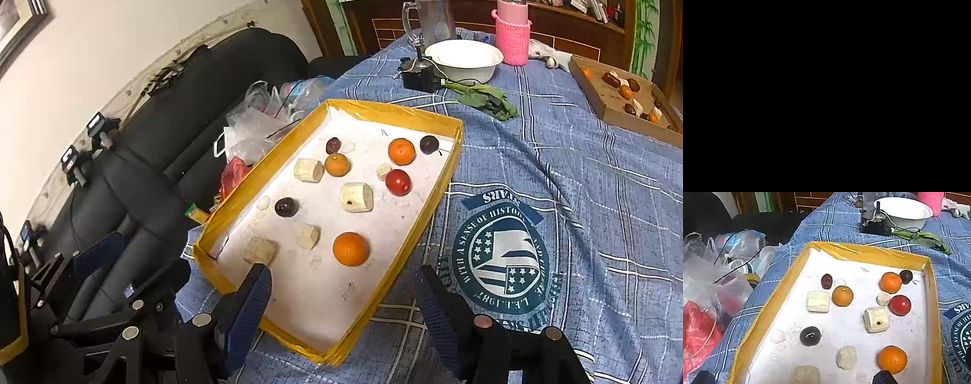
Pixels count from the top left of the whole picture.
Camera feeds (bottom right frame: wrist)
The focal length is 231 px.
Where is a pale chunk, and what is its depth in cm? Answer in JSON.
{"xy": [804, 381], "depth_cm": 24.7}
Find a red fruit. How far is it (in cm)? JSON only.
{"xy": [900, 304], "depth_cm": 30.7}
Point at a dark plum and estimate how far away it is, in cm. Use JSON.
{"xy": [811, 336], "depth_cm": 29.7}
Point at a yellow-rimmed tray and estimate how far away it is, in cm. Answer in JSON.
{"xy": [933, 314], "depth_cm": 28.1}
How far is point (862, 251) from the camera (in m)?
0.40
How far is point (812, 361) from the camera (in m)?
0.29
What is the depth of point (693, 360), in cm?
54.7
